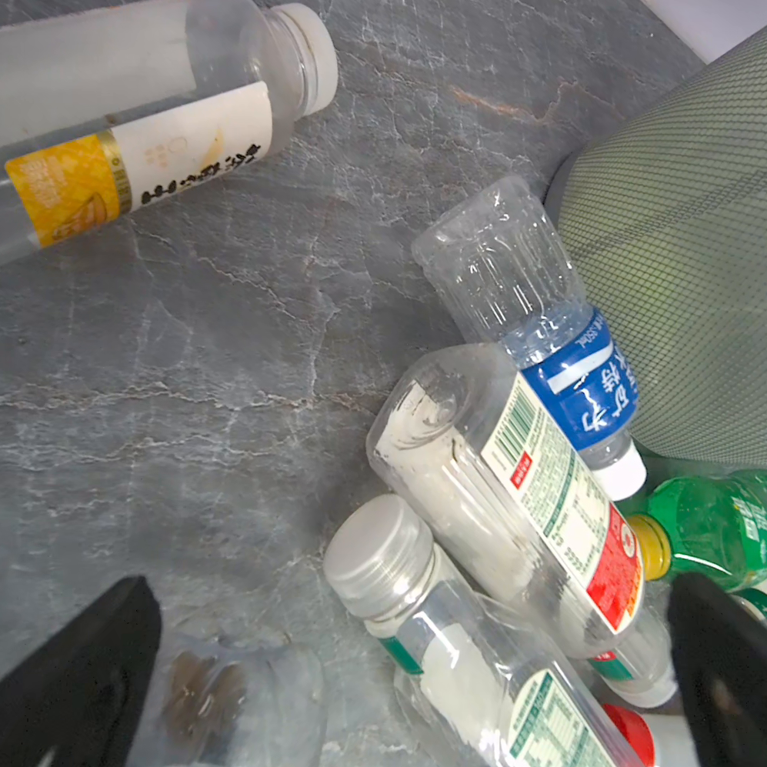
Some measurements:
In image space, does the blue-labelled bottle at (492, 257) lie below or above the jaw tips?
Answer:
above
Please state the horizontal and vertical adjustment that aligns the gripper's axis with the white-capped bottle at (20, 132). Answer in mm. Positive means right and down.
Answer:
(-104, -65)
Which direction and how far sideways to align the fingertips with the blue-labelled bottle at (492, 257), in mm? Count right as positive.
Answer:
41
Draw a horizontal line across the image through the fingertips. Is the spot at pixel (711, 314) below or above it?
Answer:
above
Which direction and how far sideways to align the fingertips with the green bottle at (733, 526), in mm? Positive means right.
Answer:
186
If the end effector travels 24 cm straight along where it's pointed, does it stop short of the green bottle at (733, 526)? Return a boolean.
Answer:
false
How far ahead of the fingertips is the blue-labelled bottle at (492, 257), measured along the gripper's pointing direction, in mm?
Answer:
152
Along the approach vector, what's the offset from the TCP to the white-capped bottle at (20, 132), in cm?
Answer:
8.5
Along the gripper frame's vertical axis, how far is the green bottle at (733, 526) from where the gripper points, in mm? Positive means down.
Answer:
141
